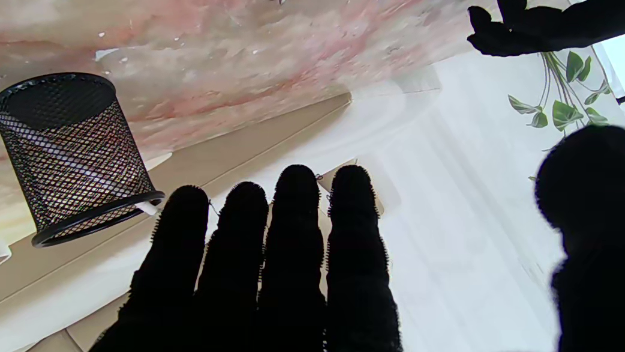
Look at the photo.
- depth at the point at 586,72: 36in
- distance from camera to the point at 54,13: 6in
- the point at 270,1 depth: 9in
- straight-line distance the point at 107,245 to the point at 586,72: 47in
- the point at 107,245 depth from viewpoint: 17in
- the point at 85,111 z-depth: 9in
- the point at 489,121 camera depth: 32in
